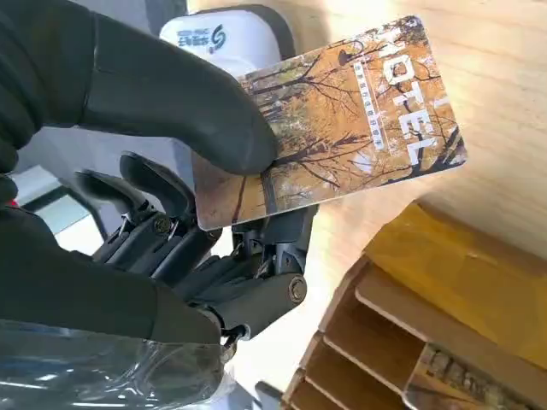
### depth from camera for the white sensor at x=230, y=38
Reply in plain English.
That's 7.2 in.

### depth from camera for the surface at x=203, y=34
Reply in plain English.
That's 7.4 in.

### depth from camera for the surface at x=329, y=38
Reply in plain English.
That's 7.2 in.

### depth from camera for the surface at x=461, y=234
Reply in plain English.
That's 7.1 in.

